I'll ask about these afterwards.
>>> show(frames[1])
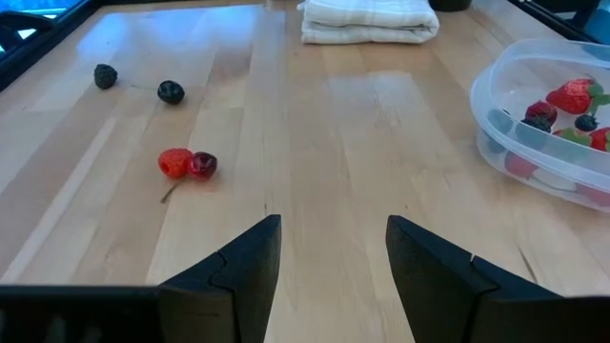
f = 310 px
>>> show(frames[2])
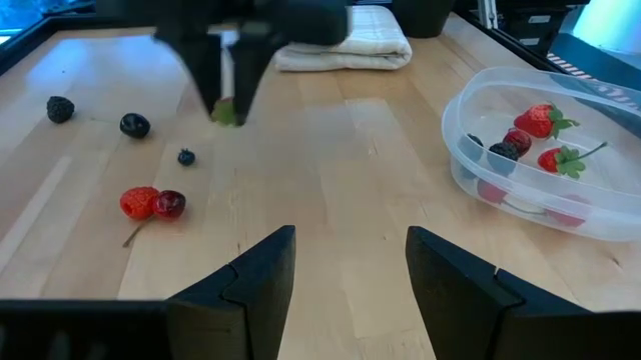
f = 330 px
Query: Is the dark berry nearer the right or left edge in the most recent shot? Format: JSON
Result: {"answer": "left"}
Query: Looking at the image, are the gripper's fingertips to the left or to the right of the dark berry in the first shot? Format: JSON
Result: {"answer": "left"}
